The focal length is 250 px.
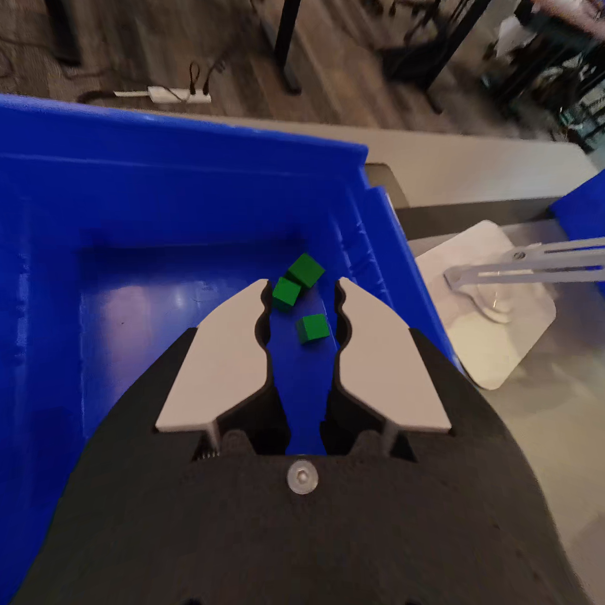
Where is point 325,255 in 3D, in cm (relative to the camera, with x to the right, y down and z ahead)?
(2.0, -4.3, 22.9)

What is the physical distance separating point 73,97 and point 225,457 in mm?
1553

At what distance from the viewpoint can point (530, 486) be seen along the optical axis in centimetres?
5.1

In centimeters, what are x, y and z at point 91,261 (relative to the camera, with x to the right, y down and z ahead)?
(-15.5, -3.0, 18.6)

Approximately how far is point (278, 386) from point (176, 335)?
86 millimetres

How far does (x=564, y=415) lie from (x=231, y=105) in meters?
1.645

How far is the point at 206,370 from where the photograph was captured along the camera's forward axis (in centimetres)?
7.6

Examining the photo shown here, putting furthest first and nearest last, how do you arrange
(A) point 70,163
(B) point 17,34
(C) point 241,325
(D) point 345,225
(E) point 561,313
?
1. (B) point 17,34
2. (E) point 561,313
3. (D) point 345,225
4. (A) point 70,163
5. (C) point 241,325

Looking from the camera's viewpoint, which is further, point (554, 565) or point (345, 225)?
point (345, 225)

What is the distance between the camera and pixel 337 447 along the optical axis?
0.635ft

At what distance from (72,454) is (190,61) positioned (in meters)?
1.804

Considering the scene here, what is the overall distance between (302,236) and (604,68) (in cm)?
458.3

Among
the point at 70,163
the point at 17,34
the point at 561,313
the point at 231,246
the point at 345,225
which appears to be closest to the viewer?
the point at 70,163

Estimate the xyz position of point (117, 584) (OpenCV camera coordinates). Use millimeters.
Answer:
(-27, 41, 37)

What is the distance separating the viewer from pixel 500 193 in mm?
432

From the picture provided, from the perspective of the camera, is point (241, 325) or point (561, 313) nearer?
point (241, 325)

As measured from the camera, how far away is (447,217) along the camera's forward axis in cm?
35.8

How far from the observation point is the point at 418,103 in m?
1.980

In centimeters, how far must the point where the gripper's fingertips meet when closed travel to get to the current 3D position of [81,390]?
15.4

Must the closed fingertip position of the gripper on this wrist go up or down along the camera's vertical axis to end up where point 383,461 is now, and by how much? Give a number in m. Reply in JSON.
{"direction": "down", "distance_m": 0.043}

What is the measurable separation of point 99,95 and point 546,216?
1.568 metres

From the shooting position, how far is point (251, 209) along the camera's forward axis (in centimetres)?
19.6

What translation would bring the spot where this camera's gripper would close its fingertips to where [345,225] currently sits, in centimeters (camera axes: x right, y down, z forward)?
(3.4, -5.0, 5.8)

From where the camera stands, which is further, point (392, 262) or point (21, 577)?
point (392, 262)

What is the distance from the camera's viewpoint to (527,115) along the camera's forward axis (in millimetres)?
2699

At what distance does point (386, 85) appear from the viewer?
189.8 centimetres

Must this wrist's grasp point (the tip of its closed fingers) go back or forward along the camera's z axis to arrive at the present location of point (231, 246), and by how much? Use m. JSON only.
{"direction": "forward", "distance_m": 0.085}
